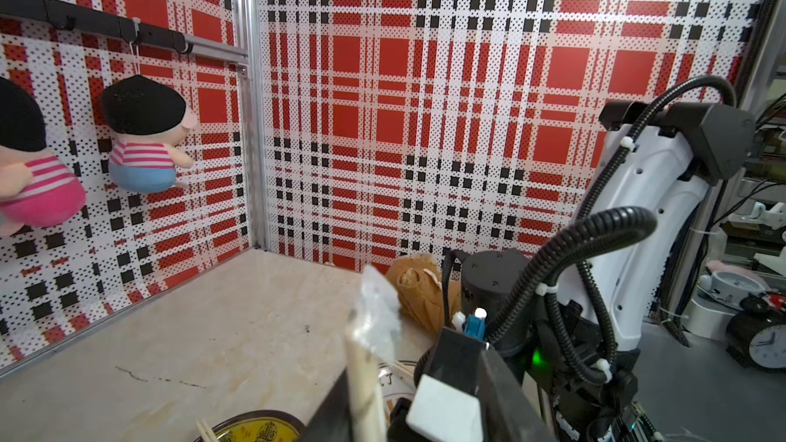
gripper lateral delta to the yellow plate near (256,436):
left 195 millimetres
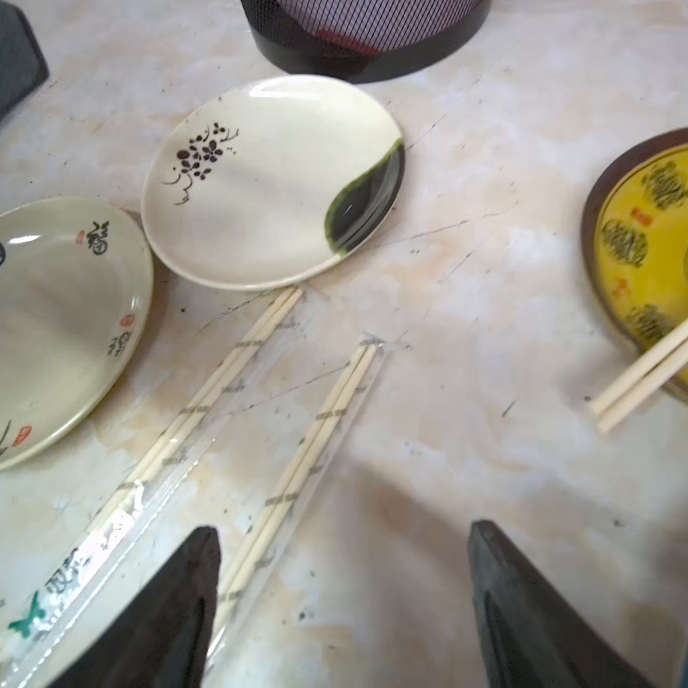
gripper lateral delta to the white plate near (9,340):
left 184 millimetres
